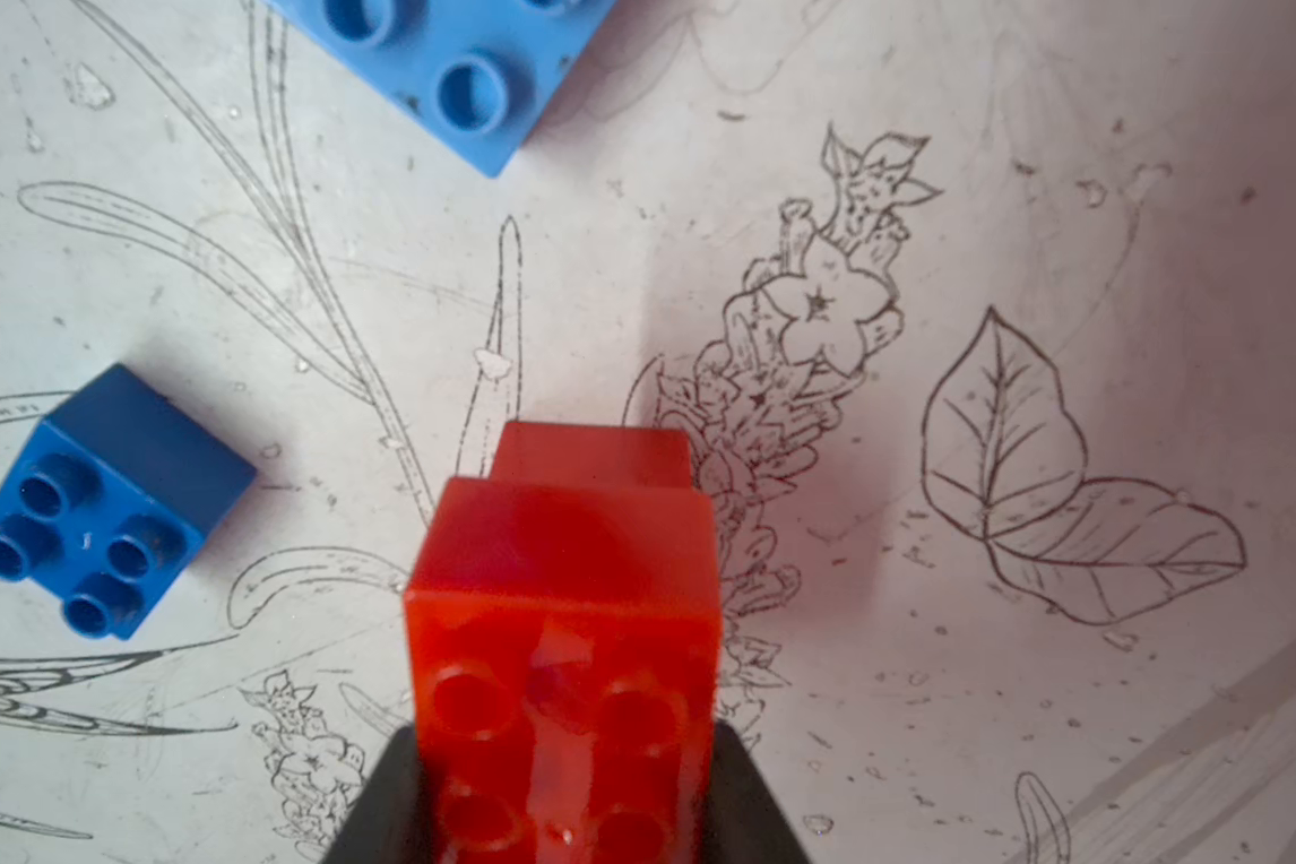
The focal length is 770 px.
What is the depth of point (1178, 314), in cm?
11.6
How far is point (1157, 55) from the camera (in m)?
0.103
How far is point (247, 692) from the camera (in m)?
0.167
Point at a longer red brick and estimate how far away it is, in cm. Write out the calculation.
Position in the image: (566, 707)
Edge pixels: (414, 718), (712, 732)
Apparent span = √((712 − 414)² + (732 − 718)²) = 298 px
Actual span ≈ 3.1 cm
Depth = focal length × actual span / apparent span = 770 × 3.1 / 298 = 8.0 cm
